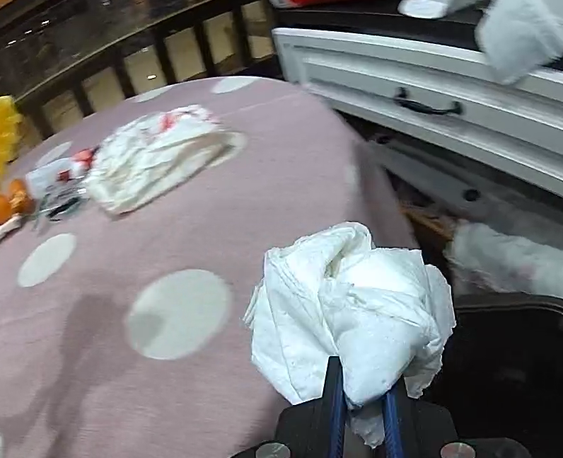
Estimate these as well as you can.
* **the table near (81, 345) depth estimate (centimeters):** 24.9
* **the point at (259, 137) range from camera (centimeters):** 39.1
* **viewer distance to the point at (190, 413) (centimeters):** 18.7
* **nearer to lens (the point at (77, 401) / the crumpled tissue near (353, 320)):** crumpled tissue near (353, 320)
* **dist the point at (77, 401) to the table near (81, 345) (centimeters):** 4.3
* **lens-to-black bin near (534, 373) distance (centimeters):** 39.0
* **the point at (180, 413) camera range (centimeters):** 18.9
